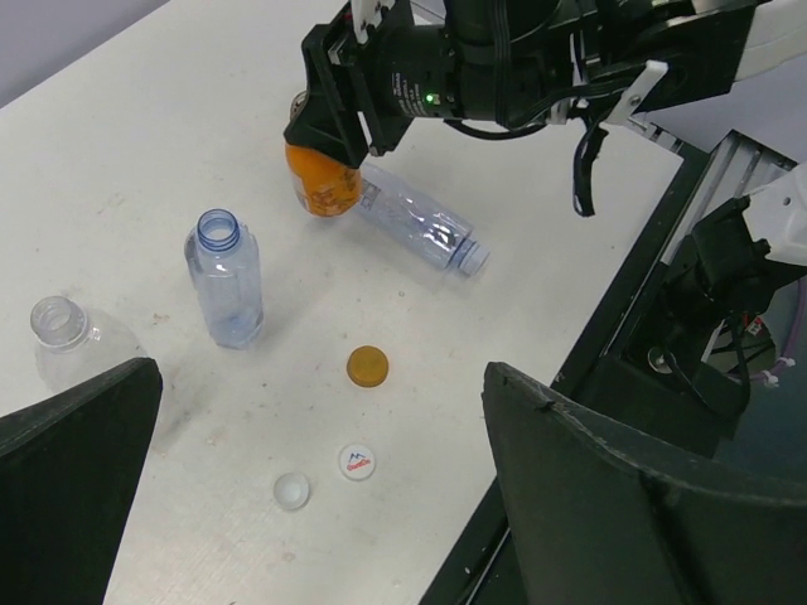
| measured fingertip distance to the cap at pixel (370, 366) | 387 mm |
